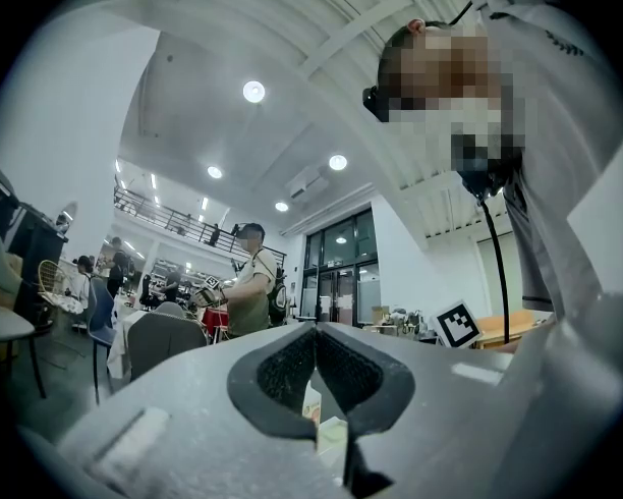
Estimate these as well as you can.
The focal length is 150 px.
- depth of point x=180, y=292: 4.29 m
- distance camera to point x=319, y=201: 6.44 m
- point x=451, y=233 distance to camera: 2.77 m
- extra camera distance point x=262, y=175 compared to point x=215, y=125: 2.12 m
- point x=339, y=291 camera range: 4.94 m
- point x=339, y=291–point x=180, y=292 distance: 5.47 m
